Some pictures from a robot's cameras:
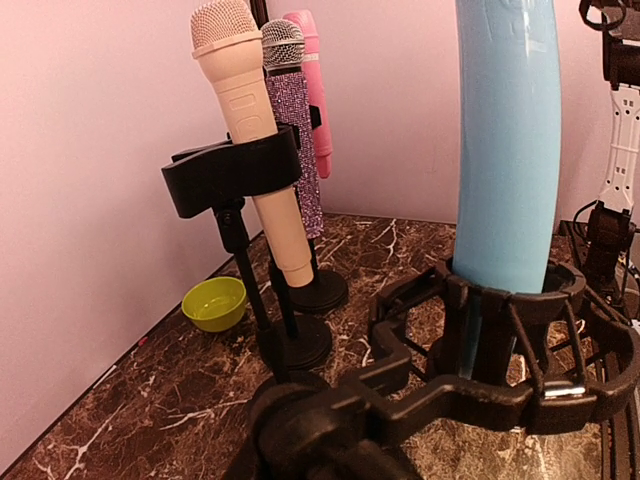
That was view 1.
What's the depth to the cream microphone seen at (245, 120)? 21.9 cm
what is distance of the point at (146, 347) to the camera 52.9 cm
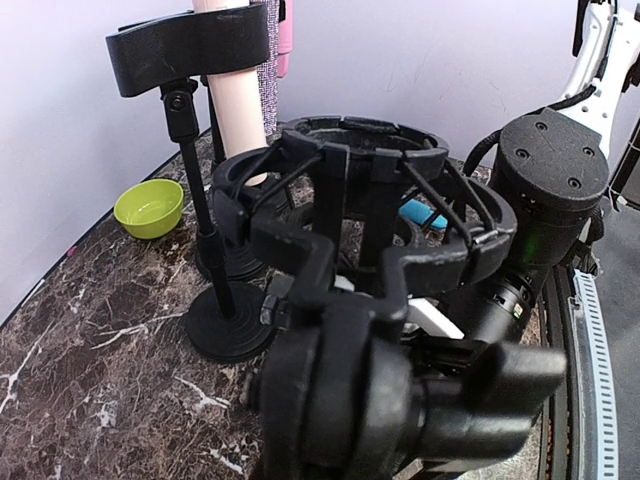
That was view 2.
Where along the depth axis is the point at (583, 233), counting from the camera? 17.8 cm
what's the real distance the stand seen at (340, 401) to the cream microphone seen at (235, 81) 19.7 cm
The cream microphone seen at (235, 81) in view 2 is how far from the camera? 19.6 cm
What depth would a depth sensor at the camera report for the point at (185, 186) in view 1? 22.5 cm
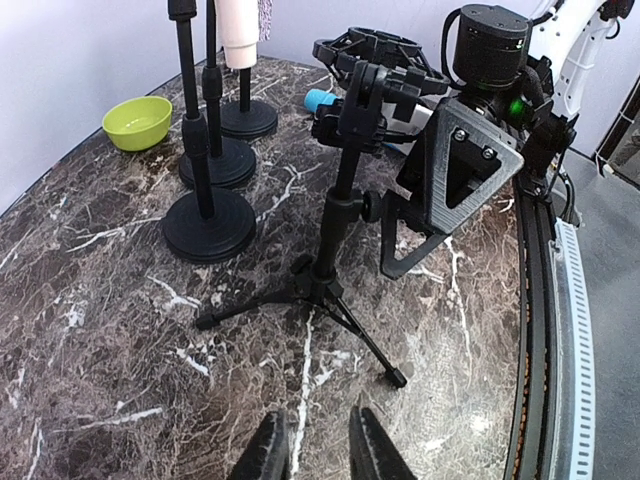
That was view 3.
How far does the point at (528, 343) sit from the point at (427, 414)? 16.4 cm
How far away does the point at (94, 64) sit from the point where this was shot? 45.9 cm
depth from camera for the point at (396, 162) 51.5 cm
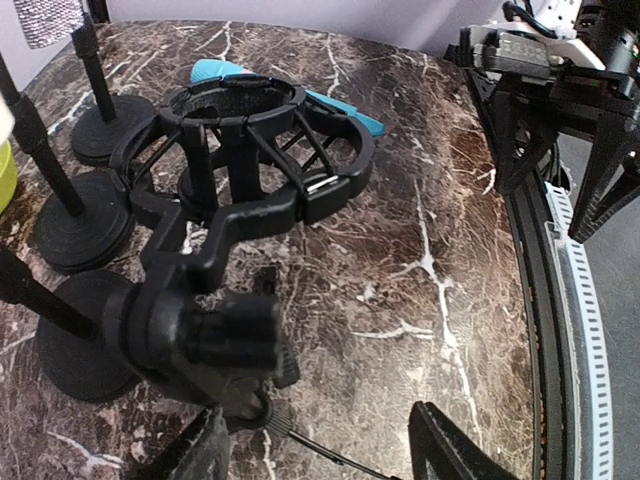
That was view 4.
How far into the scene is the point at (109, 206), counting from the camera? 27.5 cm
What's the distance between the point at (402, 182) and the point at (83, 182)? 32.9 cm
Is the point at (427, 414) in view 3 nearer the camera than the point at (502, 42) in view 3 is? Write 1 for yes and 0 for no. 0
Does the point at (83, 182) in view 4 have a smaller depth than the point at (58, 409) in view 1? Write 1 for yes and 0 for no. 1
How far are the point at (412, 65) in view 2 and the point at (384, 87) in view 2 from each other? 8.7 cm
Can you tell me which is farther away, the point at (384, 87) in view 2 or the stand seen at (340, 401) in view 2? The point at (384, 87) in view 2
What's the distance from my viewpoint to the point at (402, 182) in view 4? 35.2 cm
